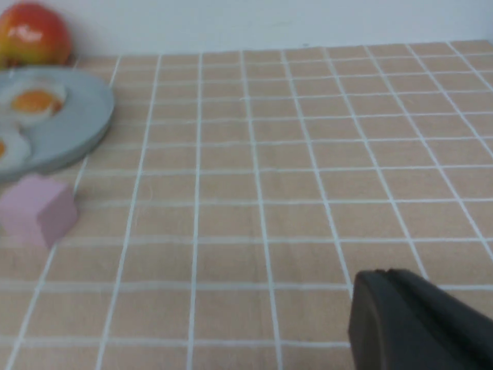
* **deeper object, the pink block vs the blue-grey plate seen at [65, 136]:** blue-grey plate
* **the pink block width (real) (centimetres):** 5.1
